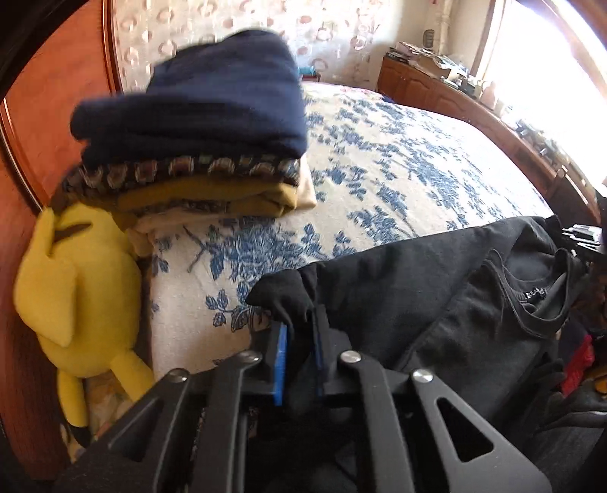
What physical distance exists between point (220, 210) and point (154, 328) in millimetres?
98

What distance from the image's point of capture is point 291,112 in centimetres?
13.5

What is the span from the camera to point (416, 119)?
0.350m

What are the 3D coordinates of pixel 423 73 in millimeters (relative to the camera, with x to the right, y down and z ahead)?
(954, -1402, 1237)

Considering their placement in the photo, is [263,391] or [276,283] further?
[276,283]

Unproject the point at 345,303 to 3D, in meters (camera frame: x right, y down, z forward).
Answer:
(0.025, 0.030, 0.131)

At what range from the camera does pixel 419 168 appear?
0.246 meters

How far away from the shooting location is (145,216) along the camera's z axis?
0.514ft

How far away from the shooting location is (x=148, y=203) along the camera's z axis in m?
0.140

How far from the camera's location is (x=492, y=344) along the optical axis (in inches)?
4.31

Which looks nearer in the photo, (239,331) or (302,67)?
(239,331)

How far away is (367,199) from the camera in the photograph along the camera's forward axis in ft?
0.657

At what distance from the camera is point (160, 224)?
160 millimetres

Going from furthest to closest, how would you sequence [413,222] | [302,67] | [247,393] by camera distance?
[302,67] → [413,222] → [247,393]

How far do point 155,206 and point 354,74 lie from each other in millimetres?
2263

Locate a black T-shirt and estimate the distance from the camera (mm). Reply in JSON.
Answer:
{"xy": [436, 288], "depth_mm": 136}

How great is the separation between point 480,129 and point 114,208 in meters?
1.720

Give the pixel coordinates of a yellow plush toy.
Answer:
(76,288)

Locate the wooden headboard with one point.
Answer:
(49, 125)

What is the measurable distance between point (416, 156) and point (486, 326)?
0.232m
